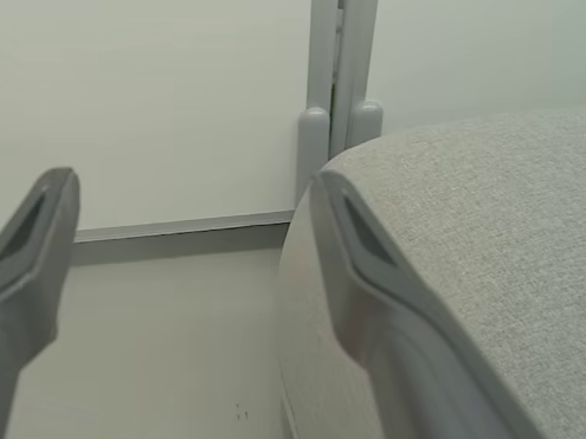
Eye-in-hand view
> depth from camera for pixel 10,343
The camera is 7.6 centimeters from pixel 10,343.
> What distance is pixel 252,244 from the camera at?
It's roughly 90.3 centimeters from the lens.
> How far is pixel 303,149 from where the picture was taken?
It's about 77.8 centimeters away.
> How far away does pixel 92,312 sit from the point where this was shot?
Depth: 76.4 centimeters.
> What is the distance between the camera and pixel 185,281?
Approximately 82.9 centimeters.
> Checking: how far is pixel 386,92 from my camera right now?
It's roughly 77.2 centimeters from the lens.
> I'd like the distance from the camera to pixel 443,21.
I'd estimate 73.0 centimeters.
